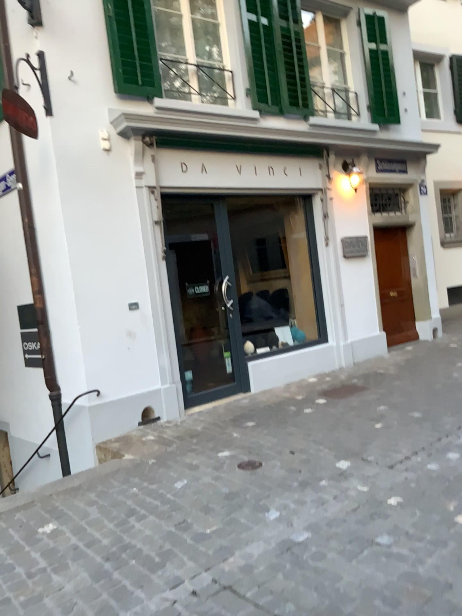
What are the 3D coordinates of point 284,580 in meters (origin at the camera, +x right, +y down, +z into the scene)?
(0.25, 1.29, 2.38)

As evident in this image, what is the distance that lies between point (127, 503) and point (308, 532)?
1.25 m

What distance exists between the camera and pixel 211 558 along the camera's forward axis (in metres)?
2.65

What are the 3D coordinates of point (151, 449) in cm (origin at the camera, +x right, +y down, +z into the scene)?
(-67, 127, 440)

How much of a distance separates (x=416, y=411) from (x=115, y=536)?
9.36 feet

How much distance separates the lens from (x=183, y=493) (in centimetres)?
346

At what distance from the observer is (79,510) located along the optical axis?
335 centimetres

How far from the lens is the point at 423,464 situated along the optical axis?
3.46 m

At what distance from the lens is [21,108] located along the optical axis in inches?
164

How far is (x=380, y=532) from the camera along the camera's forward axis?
2.67 m

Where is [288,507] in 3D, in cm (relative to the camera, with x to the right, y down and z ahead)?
(35, 125, 310)

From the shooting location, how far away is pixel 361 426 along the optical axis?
14.5ft

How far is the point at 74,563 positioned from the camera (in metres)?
2.74

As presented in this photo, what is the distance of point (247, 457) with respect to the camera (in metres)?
4.00
